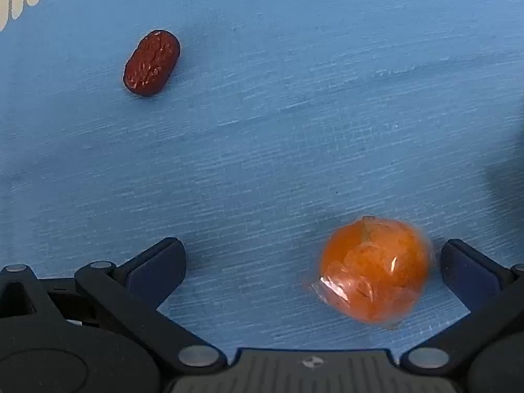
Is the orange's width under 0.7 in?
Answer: No.
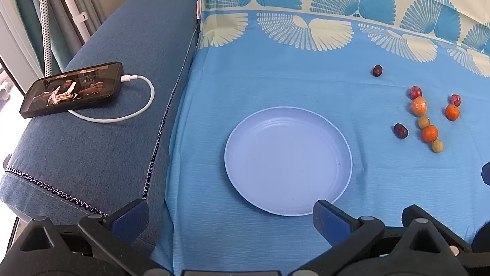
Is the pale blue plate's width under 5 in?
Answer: No.
